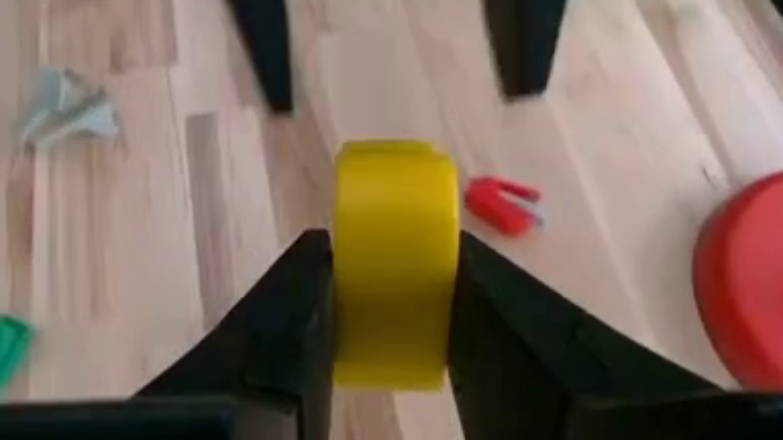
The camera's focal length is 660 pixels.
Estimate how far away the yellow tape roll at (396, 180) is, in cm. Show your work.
Real span ≈ 1.7 cm
Edge pixels: (335, 264), (455, 264)
Span in pixels = 455 - 335 = 120 px
Distance = focal length * real span / span in pixels = 660 * 1.7 / 120 = 9.3 cm
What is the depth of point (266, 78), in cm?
9.7
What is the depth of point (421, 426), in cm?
31.9
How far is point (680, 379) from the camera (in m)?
0.061
